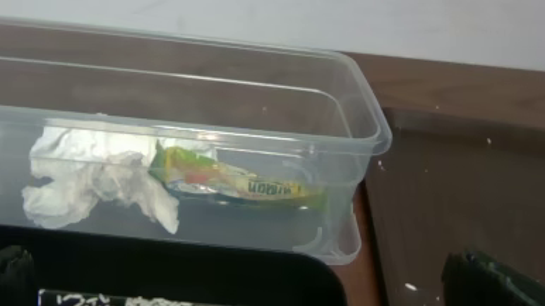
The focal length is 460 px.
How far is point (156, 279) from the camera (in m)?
0.26
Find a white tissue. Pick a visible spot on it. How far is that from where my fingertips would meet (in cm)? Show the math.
Where the fingertips would meet: at (236, 272), depth ≈ 9.5 cm
White tissue: at (93, 161), depth ≈ 26.1 cm
Forward = object depth - fingertip depth = 26.1 - 9.5 = 16.6 cm
Right of the fingertips ≈ -8.3 cm
Down from the fingertips ≈ -0.5 cm
Total distance = √(forward² + right² + down²) = √(16.6² + (-8.3)² + (-0.5)²) = 18.6 cm
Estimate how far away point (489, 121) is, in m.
0.48
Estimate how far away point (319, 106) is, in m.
0.38
